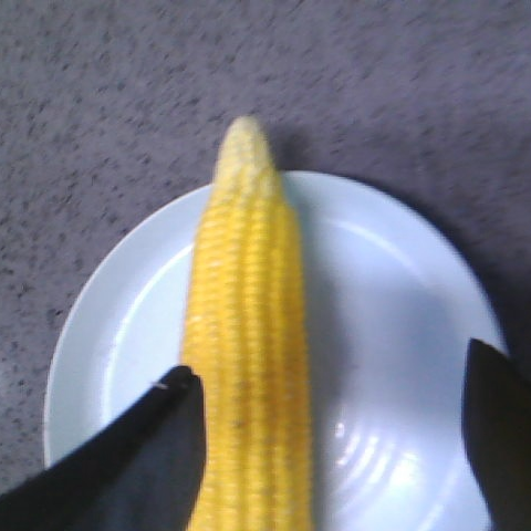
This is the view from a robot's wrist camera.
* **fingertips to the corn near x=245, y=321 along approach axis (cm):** 6.0
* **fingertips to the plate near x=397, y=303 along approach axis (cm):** 9.3
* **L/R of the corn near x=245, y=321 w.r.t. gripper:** left
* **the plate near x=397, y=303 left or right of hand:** right
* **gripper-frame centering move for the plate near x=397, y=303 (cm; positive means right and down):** 2.4, 2.2
